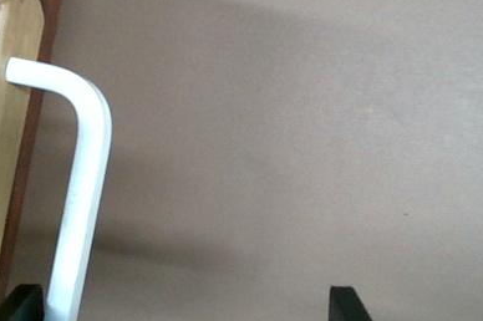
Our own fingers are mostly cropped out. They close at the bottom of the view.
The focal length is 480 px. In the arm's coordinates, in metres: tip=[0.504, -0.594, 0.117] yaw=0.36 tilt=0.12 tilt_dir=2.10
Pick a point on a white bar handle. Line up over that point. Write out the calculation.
White bar handle: at (74, 237)
Spot straight below the gripper: (206, 239)
Offset right in the picture ≈ -0.031 m
Offset up in the picture ≈ 0.031 m
Picture right, in the arm's axes = (cos(yaw), sin(yaw)) = (cos(0.36), sin(0.36)) = (0.936, 0.352)
Picture up, in the arm's axes = (-sin(yaw), cos(yaw)) = (-0.352, 0.936)
Move = offset right × picture right + offset up × picture up = -0.031 × (0.936, 0.352) + 0.031 × (-0.352, 0.936) = (-0.040, 0.018) m
Goal = tip + move = (0.504, -0.594) + (-0.040, 0.018) = (0.464, -0.576) m
Distance to move = √((-0.040)² + 0.018²) = 0.044 m
Lined up to begin with (within 0.02 m)? 0.044 ≥ 0.02, so no
